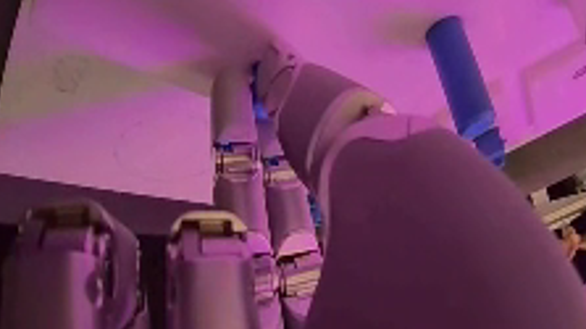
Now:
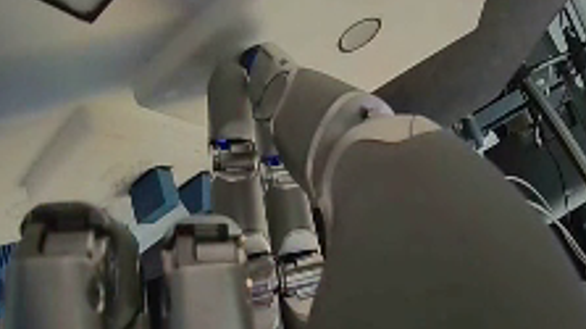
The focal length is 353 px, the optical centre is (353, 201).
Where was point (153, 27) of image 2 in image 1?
[560, 49]
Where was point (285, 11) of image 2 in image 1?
out of view
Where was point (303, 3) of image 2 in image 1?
out of view
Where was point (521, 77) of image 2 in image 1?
out of view
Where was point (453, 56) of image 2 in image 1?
out of view
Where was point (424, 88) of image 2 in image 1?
out of view
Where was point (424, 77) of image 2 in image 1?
out of view
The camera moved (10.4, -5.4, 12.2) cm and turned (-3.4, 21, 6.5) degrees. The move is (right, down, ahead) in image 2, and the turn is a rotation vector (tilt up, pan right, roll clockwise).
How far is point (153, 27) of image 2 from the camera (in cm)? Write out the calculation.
Same point in image 1: (560, 49)
Lens distortion: too large to triangulate
Depth ≈ 9.3 cm
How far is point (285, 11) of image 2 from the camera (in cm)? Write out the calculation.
Same point in image 1: out of view, so can't triangulate
Depth ≈ 11.6 cm
